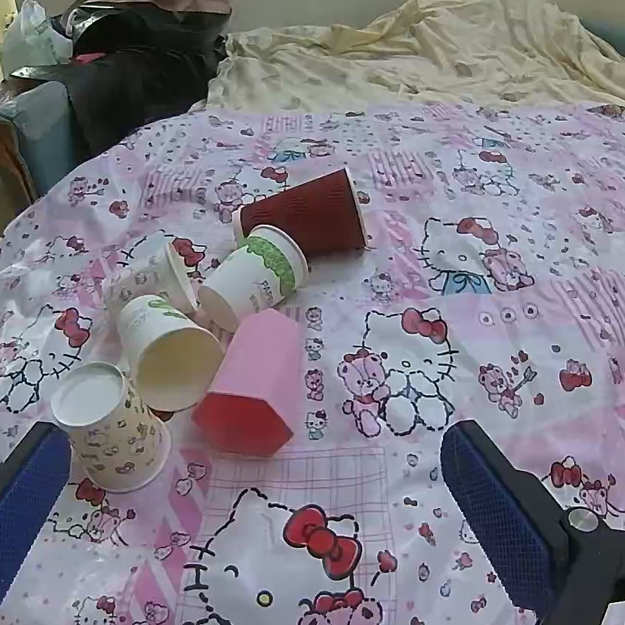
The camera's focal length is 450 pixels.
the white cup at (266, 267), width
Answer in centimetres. 5.9 cm.
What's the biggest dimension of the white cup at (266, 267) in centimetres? 9.9 cm.
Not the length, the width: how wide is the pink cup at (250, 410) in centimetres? 6.2 cm.
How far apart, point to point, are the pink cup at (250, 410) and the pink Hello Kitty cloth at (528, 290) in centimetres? 28.8 cm.
